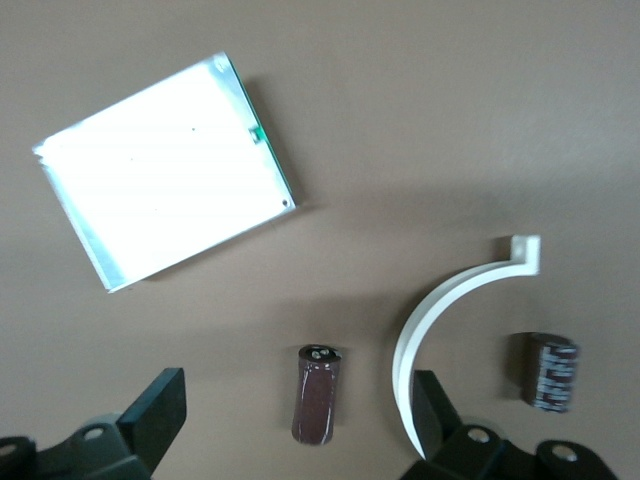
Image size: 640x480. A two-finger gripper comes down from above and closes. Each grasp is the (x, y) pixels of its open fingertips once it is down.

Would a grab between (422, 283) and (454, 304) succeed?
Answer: Yes

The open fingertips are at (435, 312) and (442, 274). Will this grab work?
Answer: No

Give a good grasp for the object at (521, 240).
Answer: [[408, 293], [444, 318]]

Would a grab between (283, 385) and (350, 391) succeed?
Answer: Yes

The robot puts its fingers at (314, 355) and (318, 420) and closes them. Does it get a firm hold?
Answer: No

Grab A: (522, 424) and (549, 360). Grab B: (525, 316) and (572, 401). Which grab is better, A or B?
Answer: B

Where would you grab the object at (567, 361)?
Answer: [[502, 365], [576, 374]]

